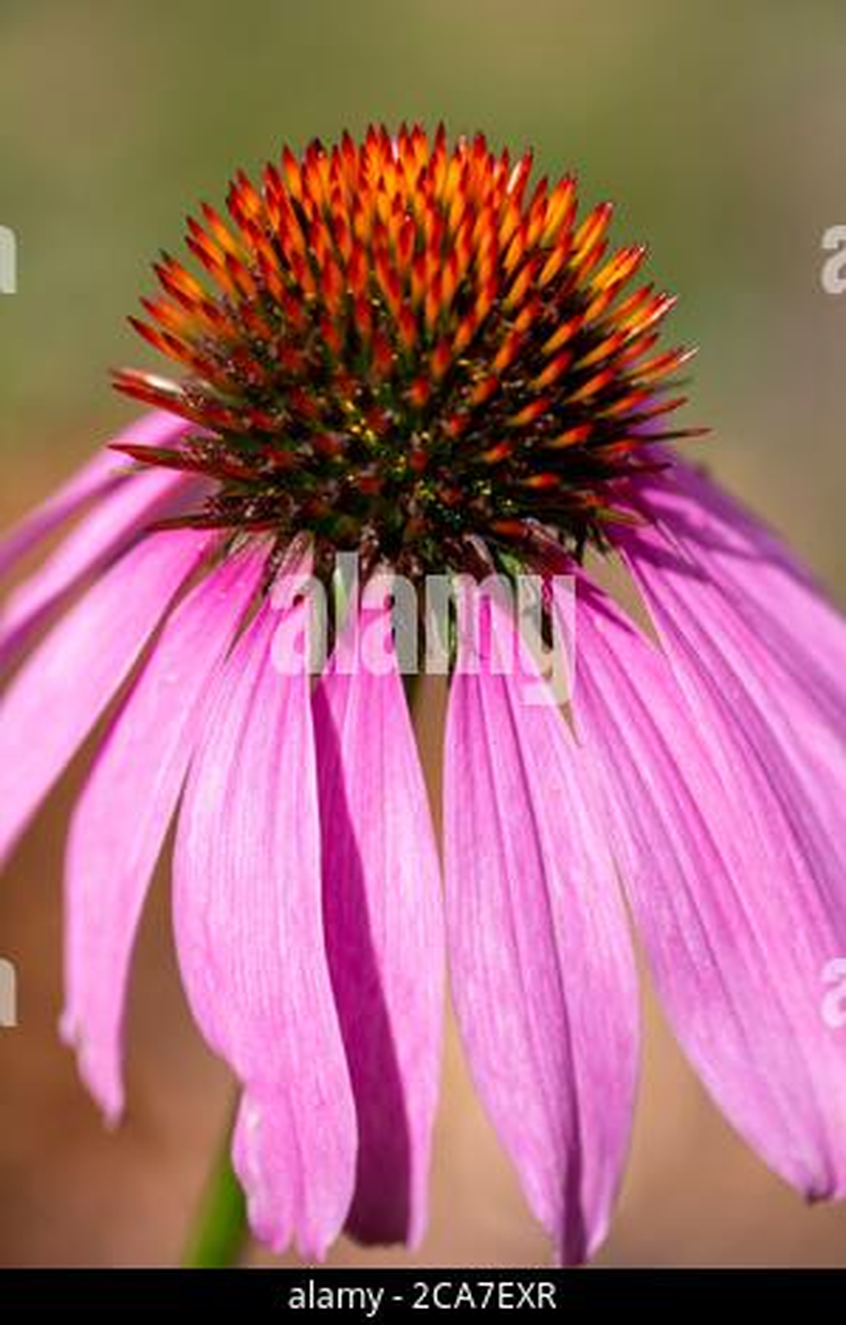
How far is the drooping petal seen at x=537, y=948 from me, looking through this camera (cm)? A rough figure will do. Answer in JSON. -> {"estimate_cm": 13}
From the camera, how far is the green stem seen at x=218, y=1219 (cm)? A rough figure will do. Answer in JSON. -> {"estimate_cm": 14}
Could you estimate how far the flower center disc seen at x=410, y=353 is from the camera (cm)? A rough figure will do. Answer in JSON. -> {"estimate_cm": 14}
Guess how far the spot at pixel x=212, y=883 is from the lens. Report lengths in cm. A rough figure will do. Answer in JSON. -> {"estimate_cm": 13}
What's the camera depth reading for the spot at pixel x=148, y=807 (cm)? A rough figure will do. Answer in JSON. -> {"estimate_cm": 13}
Work out how far the green stem seen at x=218, y=1219 is from the flower center disc seen at x=410, y=353. Report lengths in cm. A rough figure will do. Answer in JSON. -> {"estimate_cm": 5}
what depth is the spot at pixel x=824, y=920 at
Report lengths in cm. A rough figure will do. Answer in JSON. -> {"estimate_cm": 13}
